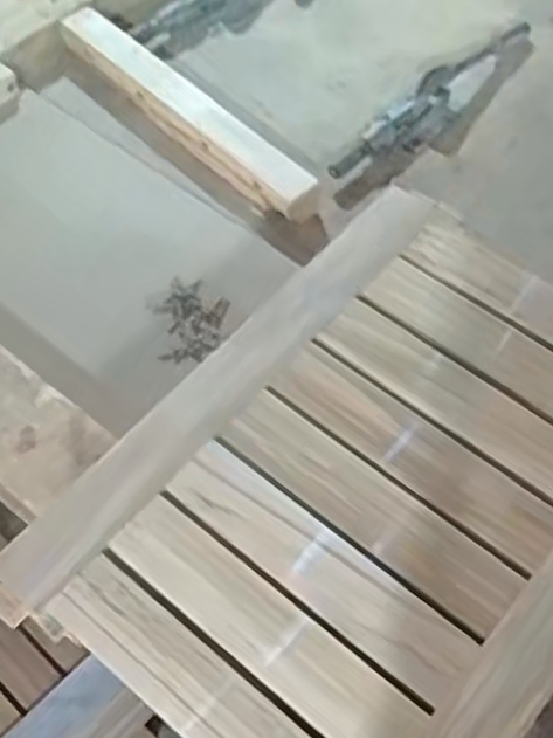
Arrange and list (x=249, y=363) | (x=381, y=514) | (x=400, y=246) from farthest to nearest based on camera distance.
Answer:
(x=400, y=246), (x=249, y=363), (x=381, y=514)

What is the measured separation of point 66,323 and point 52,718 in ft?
1.30

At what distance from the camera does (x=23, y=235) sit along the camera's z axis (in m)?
0.92

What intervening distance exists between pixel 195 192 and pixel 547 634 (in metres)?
0.64

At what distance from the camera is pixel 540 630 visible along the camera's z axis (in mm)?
502

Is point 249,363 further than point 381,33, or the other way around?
point 381,33

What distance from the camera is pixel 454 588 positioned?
51.4 centimetres

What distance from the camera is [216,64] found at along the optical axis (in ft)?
3.63

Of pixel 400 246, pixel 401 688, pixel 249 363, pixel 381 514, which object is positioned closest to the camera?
pixel 401 688

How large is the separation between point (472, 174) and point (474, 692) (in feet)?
2.23

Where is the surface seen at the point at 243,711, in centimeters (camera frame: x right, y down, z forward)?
(-1.8, 19.3, 47.7)

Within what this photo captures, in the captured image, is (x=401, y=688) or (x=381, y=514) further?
(x=381, y=514)

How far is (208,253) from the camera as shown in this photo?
0.93m

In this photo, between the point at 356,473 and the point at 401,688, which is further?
the point at 356,473

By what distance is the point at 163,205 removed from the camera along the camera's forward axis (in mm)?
951

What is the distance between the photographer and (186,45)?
1.14 metres

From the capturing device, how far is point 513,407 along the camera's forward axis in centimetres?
58.2

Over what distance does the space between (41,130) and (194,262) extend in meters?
0.25

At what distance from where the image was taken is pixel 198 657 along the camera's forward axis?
49.6cm

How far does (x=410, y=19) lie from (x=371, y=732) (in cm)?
96.2

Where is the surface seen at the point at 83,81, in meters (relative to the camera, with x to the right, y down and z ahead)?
(-0.247, -0.369, 1.124)

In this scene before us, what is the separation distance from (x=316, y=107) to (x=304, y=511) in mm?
663

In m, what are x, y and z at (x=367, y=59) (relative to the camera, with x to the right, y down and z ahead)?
(0.119, -0.403, 1.133)
